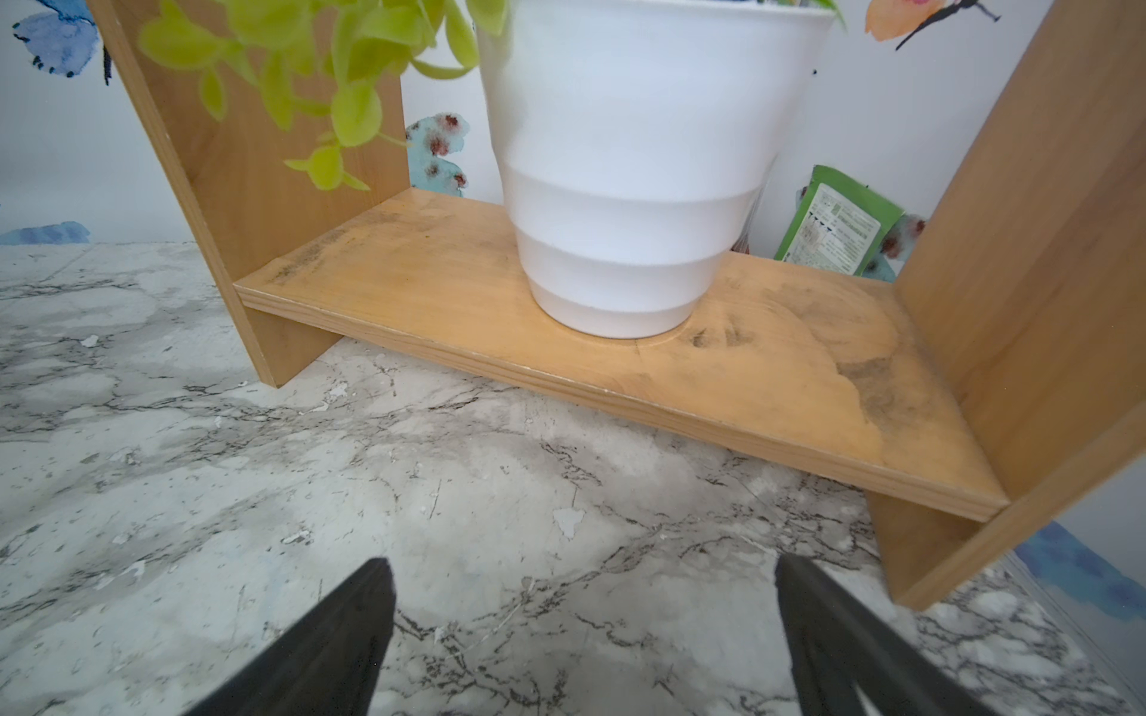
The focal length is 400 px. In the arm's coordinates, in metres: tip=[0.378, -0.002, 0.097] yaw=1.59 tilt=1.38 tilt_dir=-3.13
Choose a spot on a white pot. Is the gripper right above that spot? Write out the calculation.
White pot: pixel (625, 185)
Going straight down, the gripper lands at: (559, 707)
Error right in the image: about 0.011 m
Error up in the image: about 0.091 m
Image right, in the arm's axes = (cos(yaw), sin(yaw)) = (cos(1.59), sin(1.59)) = (-0.019, 1.000)
Image up, in the arm's axes = (-sin(yaw), cos(yaw)) = (-1.000, -0.019)
Move = error right * image right + error up * image up = 0.011 * (-0.019, 1.000) + 0.091 * (-1.000, -0.019) = (-0.091, 0.009) m
Target = tip + move = (0.378, -0.002) + (-0.091, 0.009) = (0.287, 0.007) m
Length of the move = sqrt((-0.091)^2 + 0.009^2) = 0.091 m
Lined up (within 0.02 m)? 0.091 >= 0.02, so no
